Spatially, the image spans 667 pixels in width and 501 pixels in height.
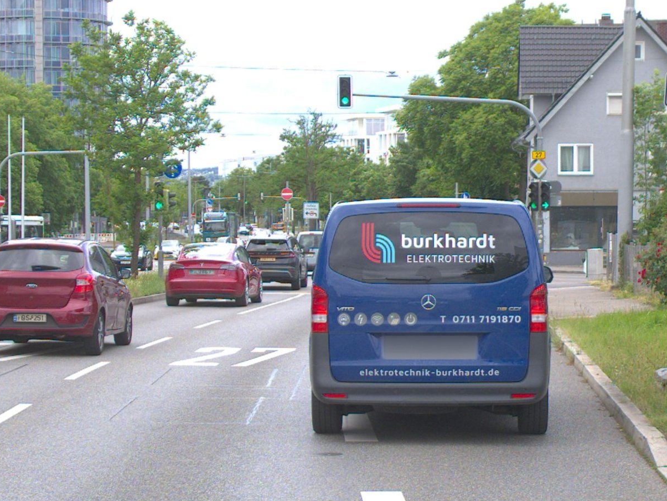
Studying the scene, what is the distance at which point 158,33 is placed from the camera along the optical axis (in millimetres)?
51574

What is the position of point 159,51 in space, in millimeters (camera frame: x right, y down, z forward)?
(-4642, -5286, 50762)

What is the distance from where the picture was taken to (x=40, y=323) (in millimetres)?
23706

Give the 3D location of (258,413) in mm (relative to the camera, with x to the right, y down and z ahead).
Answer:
(-674, 1454, 17019)

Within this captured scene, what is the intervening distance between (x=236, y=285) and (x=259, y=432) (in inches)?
1038

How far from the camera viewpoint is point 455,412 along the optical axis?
13.8 metres

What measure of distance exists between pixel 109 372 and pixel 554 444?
8.18 meters

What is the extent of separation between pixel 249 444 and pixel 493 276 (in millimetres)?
2241

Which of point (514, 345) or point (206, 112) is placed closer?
point (514, 345)

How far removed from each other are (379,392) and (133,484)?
2.47 m

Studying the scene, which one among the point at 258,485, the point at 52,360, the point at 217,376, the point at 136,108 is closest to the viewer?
the point at 258,485

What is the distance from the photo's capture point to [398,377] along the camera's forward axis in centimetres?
1383

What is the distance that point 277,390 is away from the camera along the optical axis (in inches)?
762

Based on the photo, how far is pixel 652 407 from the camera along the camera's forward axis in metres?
16.3

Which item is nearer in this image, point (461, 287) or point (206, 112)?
point (461, 287)

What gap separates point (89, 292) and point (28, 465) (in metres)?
11.0

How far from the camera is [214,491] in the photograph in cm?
1169

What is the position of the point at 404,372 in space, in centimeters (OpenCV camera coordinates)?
(52, 89, 1383)

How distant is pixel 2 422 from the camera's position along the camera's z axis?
15.7m

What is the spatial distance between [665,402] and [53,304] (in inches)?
381

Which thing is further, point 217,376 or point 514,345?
point 217,376

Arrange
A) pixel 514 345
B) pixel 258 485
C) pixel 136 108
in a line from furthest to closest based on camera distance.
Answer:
pixel 136 108
pixel 514 345
pixel 258 485

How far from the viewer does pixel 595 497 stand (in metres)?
11.5
